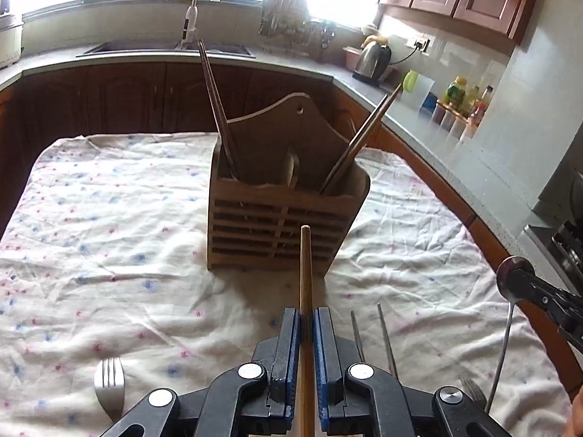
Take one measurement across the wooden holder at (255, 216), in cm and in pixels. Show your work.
Physical span ~ 14.6 cm
Edges: (210, 177), (369, 189)
Span in pixels = sqrt((369 - 210)**2 + (189 - 177)**2) = 159 px
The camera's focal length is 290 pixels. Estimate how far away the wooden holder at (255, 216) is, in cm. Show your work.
Distance = focal length * physical span / span in pixels = 290 * 14.6 / 159 = 26.6 cm
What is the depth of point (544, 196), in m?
0.65
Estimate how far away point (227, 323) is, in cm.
26.9
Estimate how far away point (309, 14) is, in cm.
121.0
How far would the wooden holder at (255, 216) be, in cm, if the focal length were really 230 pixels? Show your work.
Distance = focal length * physical span / span in pixels = 230 * 14.6 / 159 = 21.1 cm
